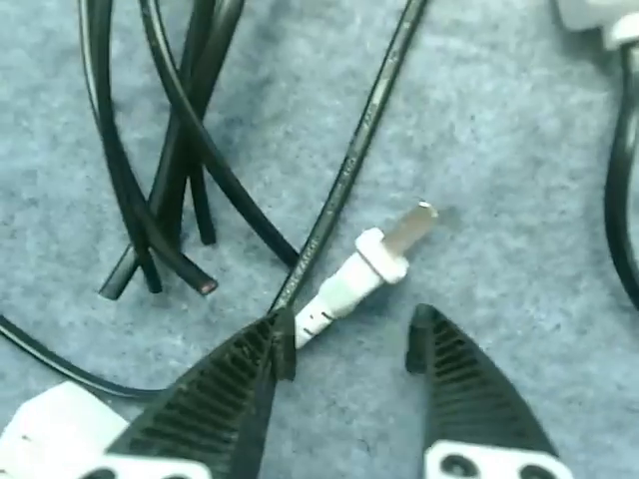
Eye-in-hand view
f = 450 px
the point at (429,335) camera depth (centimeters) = 10.7
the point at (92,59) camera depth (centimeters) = 11.5
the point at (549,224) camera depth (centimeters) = 12.2
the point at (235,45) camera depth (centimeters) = 13.2
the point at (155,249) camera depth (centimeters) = 12.0
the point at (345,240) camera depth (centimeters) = 12.9
